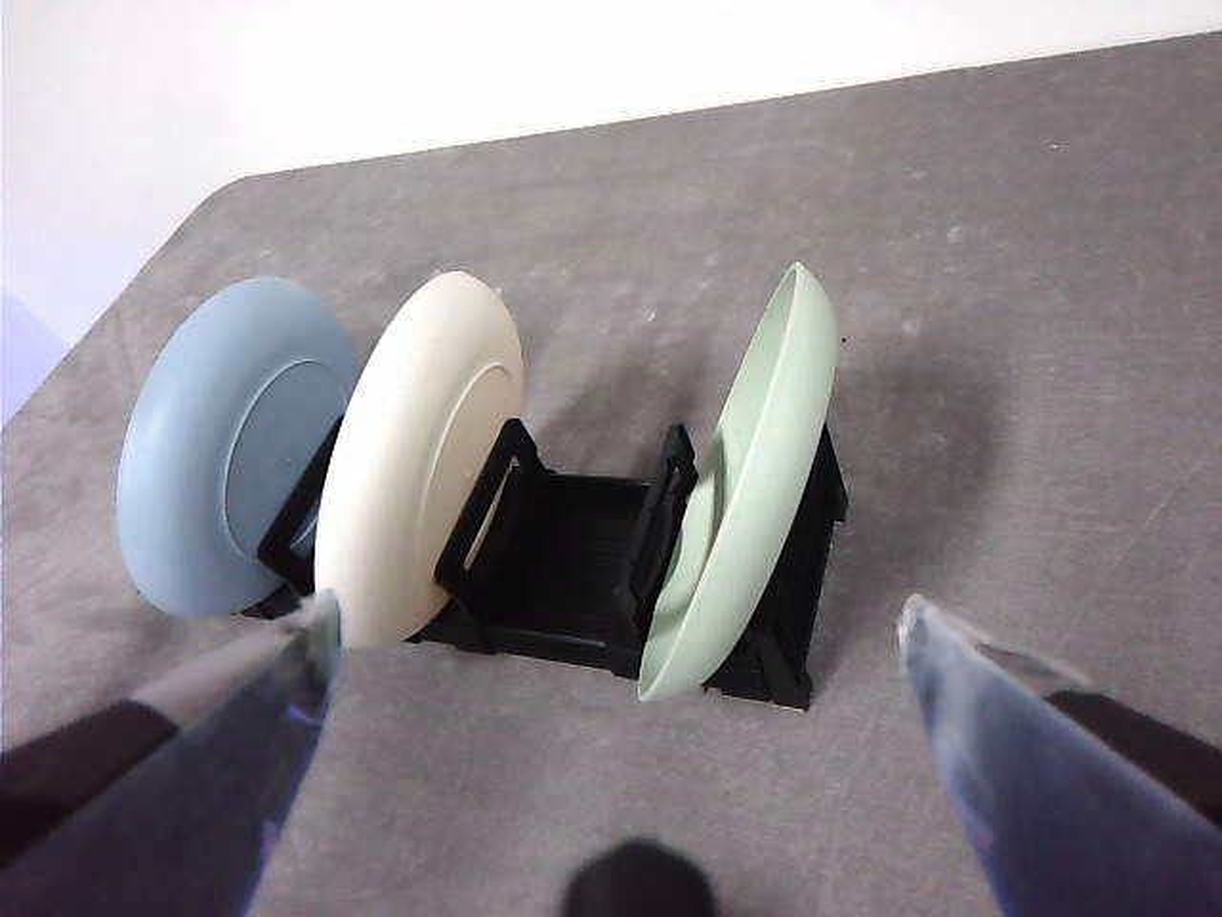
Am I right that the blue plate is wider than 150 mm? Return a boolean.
False
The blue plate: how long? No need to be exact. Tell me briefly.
Looks like 182 mm.
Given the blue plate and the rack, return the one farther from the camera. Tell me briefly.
I think the rack.
